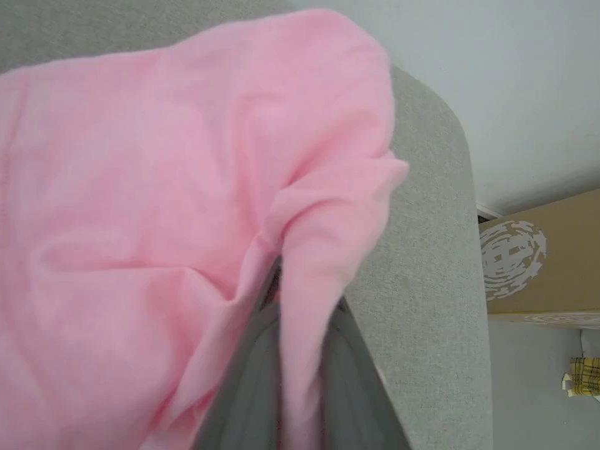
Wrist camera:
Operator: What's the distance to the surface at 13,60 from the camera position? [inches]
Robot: 6.3in
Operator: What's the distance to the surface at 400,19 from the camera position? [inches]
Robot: 16.8in
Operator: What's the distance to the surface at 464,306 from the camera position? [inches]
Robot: 10.5in
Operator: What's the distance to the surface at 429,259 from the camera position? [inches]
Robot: 10.4in
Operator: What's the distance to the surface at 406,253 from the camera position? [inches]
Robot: 10.0in
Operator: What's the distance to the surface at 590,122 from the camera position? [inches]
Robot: 20.7in
